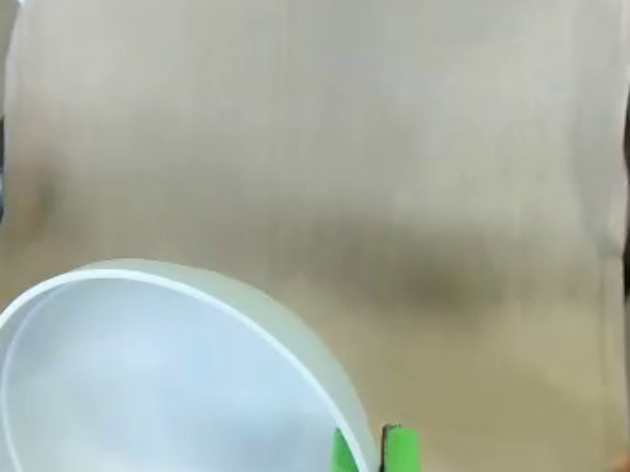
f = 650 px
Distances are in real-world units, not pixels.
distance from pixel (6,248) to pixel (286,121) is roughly 0.221 m
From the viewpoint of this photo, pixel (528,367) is 0.348 m away.
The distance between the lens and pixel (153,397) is 0.168 m.
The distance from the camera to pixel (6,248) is 0.431 m.
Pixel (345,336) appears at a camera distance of 0.378 m.
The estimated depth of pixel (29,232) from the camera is 0.429 m.
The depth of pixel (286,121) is 0.386 m.
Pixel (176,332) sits 0.158 m from the camera.
